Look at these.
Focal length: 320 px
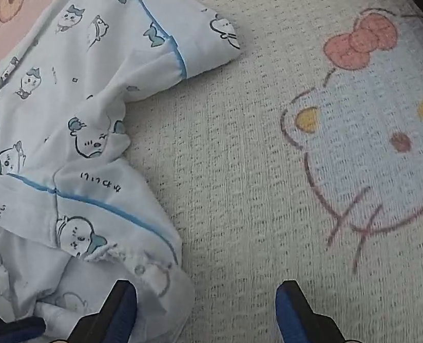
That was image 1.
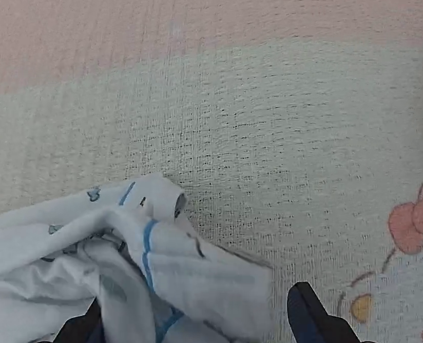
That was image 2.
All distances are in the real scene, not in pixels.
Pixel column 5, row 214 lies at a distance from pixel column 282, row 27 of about 168 mm.
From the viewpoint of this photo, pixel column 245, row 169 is 137 mm away.
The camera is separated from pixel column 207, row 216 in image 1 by 152 mm.
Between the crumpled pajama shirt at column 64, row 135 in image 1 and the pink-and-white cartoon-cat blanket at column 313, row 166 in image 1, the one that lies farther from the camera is the crumpled pajama shirt.
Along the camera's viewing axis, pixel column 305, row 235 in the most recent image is 127 mm out.
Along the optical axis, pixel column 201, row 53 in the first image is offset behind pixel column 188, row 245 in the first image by 27 mm.
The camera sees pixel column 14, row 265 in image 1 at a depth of 152 mm.
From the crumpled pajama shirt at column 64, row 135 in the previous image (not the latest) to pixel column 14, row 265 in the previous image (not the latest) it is 81 mm.
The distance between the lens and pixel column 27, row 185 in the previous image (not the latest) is 156 mm.
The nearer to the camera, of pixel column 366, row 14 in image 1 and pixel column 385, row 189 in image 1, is pixel column 385, row 189 in image 1.
